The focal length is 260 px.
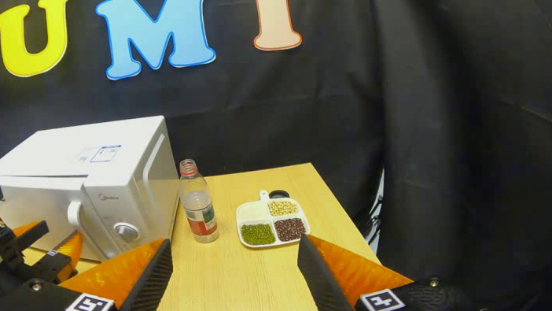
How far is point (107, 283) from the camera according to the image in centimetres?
7.8

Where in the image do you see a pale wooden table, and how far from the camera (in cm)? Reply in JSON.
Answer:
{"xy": [246, 282], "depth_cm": 43.2}

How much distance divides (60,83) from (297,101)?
31.63 inches

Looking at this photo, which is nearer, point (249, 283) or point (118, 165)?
point (118, 165)

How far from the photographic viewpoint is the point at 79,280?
73 millimetres

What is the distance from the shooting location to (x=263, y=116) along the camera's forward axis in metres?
0.831

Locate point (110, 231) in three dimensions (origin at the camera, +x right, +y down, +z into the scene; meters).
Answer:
(-0.284, 0.162, 0.358)

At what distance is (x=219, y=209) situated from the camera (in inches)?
24.52

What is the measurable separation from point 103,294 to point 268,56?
805mm

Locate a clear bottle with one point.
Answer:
(198, 201)

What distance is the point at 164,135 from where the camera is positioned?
574 millimetres

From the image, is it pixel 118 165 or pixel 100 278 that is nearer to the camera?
pixel 100 278

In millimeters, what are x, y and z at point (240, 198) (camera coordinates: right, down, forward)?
(-94, 134, 669)

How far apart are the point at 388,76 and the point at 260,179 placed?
556mm

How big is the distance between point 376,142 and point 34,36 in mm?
1362

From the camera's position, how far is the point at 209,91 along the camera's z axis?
0.742 metres

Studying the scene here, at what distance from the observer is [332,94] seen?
2.844 ft

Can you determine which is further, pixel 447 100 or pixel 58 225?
pixel 447 100

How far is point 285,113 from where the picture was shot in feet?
2.786
